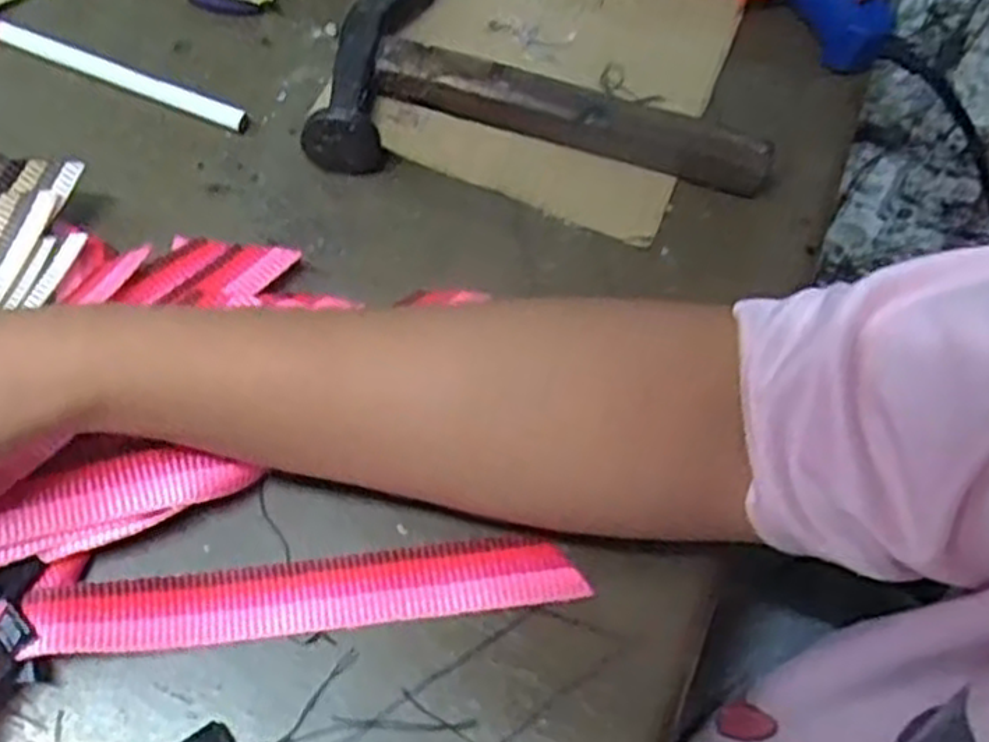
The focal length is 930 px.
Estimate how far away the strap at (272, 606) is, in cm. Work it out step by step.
Endpoints: (33, 628), (580, 570)
Actual span ~ 18.4 cm
Span in the image = sqrt((580 - 33)**2 + (628 - 570)**2) = 550 px
Depth = focal length * actual span / span in the image = 930 * 18.4 / 550 = 31.1 cm
